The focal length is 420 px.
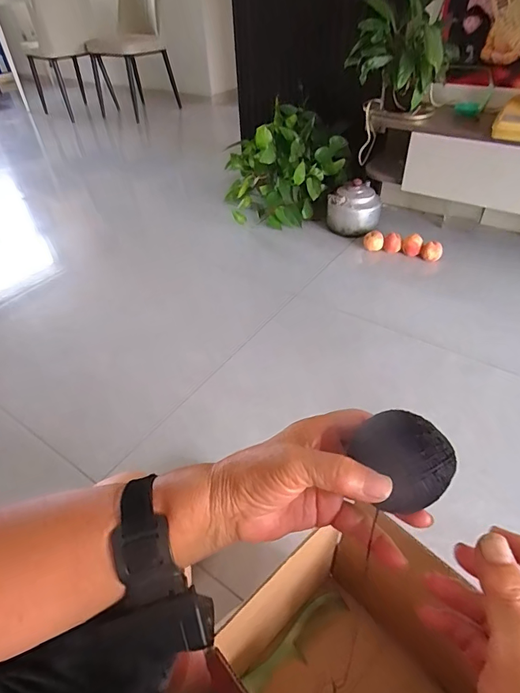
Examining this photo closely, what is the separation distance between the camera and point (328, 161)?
5.179 feet

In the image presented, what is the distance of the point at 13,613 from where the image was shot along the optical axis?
0.823 ft

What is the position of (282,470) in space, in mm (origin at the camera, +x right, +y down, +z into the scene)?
(14, 77, 259)

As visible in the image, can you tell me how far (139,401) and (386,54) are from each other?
1.365 m

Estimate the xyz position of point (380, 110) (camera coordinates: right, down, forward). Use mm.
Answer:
(414, -806, 1426)

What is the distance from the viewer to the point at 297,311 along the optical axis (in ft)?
4.180

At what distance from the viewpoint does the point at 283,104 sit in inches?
65.27

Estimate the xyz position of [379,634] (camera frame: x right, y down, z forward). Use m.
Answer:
(0.187, 0.450, 0.651)

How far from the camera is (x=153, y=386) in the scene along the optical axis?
1499mm

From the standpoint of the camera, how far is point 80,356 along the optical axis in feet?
4.953

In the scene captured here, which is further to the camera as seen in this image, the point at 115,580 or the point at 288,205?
the point at 288,205

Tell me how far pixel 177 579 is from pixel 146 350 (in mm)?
1303

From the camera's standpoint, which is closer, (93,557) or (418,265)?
(93,557)

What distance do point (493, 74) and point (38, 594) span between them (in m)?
1.739

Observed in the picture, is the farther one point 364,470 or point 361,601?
point 361,601

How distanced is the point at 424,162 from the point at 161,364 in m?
1.115

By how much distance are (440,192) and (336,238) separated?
380 millimetres

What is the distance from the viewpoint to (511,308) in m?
1.225

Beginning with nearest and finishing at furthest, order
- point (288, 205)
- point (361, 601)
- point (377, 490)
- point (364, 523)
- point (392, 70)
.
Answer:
point (377, 490)
point (364, 523)
point (361, 601)
point (392, 70)
point (288, 205)

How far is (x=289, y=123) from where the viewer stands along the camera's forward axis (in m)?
1.672

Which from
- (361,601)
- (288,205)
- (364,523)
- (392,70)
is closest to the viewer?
(364,523)

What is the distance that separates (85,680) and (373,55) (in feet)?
5.090

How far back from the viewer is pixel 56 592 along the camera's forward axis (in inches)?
10.13
